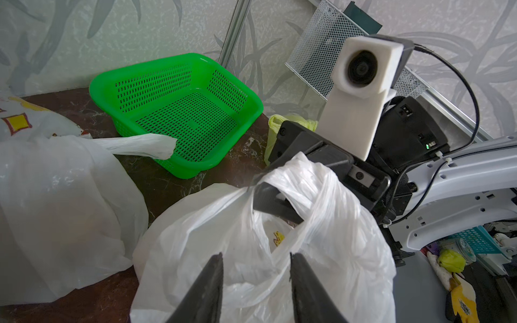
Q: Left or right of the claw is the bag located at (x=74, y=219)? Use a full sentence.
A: From the hand's current position, the bag located at (x=74, y=219) is to the left.
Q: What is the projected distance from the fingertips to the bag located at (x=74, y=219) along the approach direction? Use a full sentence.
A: The forward offset of the bag located at (x=74, y=219) from the gripper's fingertips along the tool axis is 9.3 centimetres.
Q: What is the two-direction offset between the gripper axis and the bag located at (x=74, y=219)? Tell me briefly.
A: Shift 20.8 centimetres left and 6.1 centimetres down.
